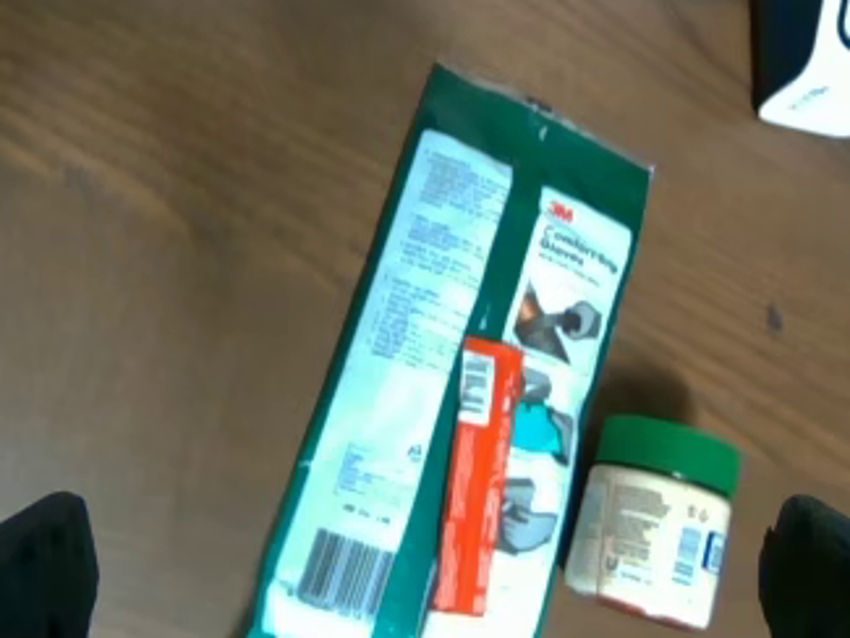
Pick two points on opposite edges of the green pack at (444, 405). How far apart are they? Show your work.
Real span ≈ 12.9 cm
Edge pixels: (330, 369), (577, 447)
Span in pixels = √((577 − 330)² + (447 − 369)²) = 259 px
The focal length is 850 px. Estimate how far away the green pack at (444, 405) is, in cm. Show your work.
Distance from the camera = focal length × real span / span in pixels = 850 × 12.9 / 259 = 42.3 cm
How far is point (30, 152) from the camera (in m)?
0.367
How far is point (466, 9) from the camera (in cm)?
46.2
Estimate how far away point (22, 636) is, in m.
0.081
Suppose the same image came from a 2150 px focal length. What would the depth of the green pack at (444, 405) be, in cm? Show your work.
Distance from the camera = focal length × real span / span in pixels = 2150 × 12.9 / 259 = 107.1 cm
